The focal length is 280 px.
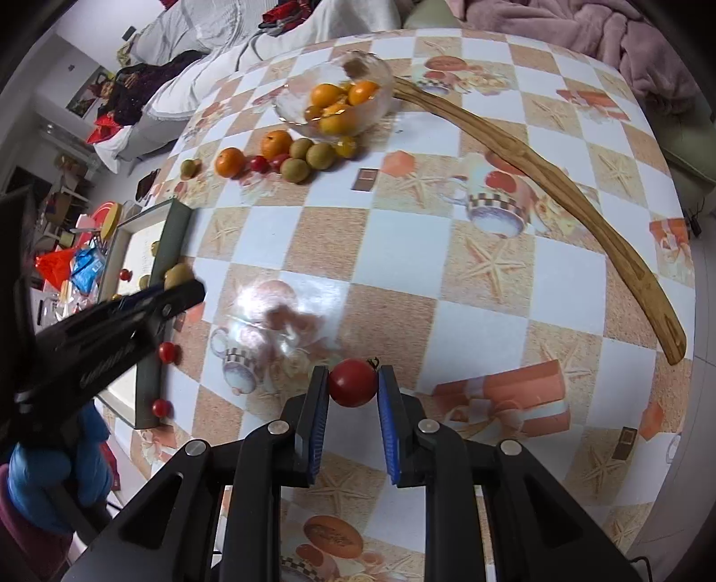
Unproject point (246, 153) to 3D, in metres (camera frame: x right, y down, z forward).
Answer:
(-0.133, -0.193, 0.293)

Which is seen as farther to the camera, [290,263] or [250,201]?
[250,201]

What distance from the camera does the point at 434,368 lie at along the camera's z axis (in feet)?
0.57

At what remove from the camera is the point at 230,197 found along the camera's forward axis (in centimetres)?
28.1

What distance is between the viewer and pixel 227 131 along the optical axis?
1.077 feet

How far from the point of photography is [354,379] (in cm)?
11.0

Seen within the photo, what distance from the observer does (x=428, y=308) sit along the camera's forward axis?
0.603 ft

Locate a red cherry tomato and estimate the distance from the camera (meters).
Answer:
[352,383], 0.109 meters

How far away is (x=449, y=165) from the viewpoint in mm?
200

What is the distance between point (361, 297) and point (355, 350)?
0.128ft

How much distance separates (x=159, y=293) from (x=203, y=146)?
345mm

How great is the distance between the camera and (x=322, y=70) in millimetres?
233

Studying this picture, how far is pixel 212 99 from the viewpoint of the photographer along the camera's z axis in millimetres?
395

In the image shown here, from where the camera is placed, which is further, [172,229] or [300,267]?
[172,229]

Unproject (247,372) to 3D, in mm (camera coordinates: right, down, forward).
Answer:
(-90, 58, 223)

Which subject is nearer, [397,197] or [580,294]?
[580,294]

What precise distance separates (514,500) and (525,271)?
16.5 centimetres

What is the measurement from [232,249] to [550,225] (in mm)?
290
